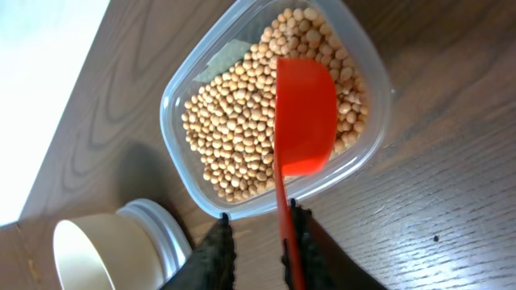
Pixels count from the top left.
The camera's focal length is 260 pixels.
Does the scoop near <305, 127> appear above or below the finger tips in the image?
above
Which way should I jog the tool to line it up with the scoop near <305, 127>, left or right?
right
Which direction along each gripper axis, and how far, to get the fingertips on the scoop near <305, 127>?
0.023 meters right / 0.027 meters up / 0.042 meters forward
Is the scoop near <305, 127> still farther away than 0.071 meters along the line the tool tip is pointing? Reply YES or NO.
NO
